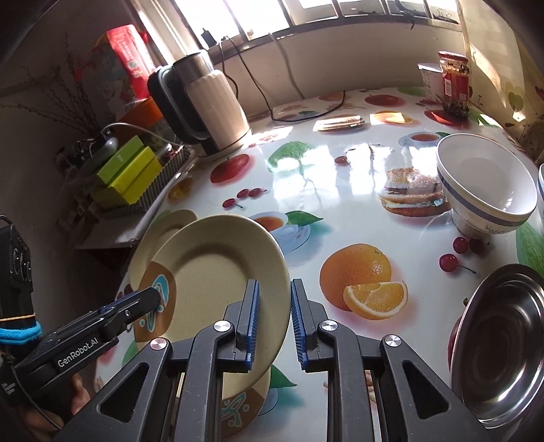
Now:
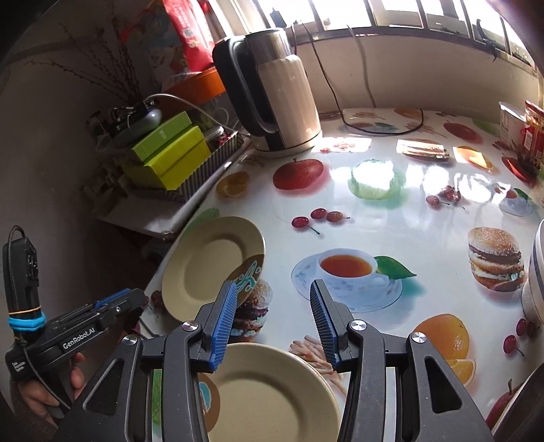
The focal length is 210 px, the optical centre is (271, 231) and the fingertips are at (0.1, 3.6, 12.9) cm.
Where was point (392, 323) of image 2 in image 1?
[302, 261]
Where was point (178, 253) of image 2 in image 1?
[141, 250]
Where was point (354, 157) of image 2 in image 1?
[275, 144]
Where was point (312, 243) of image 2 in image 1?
[236, 215]
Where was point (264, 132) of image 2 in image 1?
[197, 140]
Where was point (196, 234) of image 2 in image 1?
[153, 232]
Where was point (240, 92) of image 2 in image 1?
[172, 111]
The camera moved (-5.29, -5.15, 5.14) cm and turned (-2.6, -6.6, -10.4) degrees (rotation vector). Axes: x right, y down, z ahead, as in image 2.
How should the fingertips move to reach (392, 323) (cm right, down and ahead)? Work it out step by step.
In image 1: (302, 261)
Lens distortion: too large to triangulate
Estimated depth: about 14.2 cm
Right of the camera: about 10.2 cm
Down from the camera: about 7.8 cm
Offset = (right, down, depth) - fingertips = (10.2, 7.8, 14.2) - (0.1, 3.6, 12.9) = (10.1, 4.2, 1.3) cm
Between the fingers? no
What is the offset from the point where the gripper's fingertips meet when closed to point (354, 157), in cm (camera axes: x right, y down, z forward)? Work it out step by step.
In image 1: (275, 144)
Lens distortion: too large to triangulate
Estimated depth: about 30.0 cm
Right of the camera: about 13.1 cm
Down from the camera: about -11.7 cm
Offset = (right, down, depth) - fingertips = (13.1, -11.7, 30.0) - (0.1, 3.6, 12.9) = (13.0, -15.3, 17.1) cm
Between the fingers? no
